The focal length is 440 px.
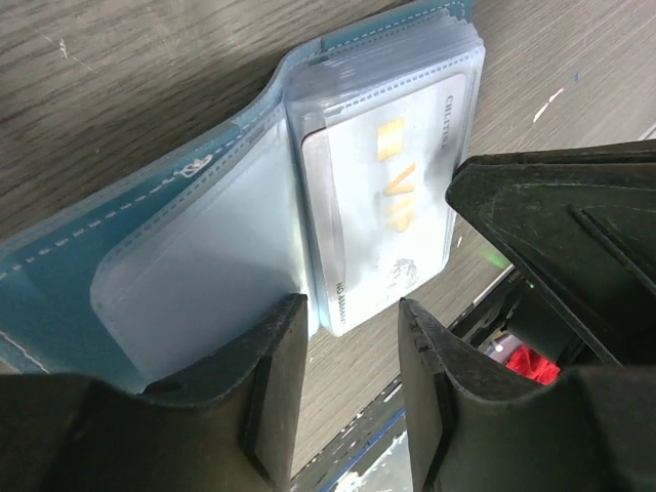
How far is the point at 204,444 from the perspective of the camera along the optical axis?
0.175 feet

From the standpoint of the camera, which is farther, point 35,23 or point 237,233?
point 237,233

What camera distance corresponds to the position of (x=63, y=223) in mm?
97

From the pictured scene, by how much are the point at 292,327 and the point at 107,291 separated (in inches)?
1.76

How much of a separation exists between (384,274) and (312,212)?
48 millimetres

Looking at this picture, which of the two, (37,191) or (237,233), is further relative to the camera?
(237,233)

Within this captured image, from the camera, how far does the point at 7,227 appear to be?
3.74 inches

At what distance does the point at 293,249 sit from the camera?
5.30 inches

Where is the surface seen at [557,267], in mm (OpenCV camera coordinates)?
(70, 6, 131)

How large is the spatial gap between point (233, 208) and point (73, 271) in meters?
0.04

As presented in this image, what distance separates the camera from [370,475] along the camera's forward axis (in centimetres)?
39.0

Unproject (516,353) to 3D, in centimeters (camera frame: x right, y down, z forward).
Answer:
(23.5, 13.4, 53.5)

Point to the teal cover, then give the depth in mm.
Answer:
(25, 297), 98 mm

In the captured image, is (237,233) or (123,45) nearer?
(123,45)

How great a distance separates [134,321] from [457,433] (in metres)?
0.09

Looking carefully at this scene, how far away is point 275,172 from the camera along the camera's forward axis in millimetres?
118

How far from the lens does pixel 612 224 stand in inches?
4.66

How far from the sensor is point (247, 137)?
0.11 metres
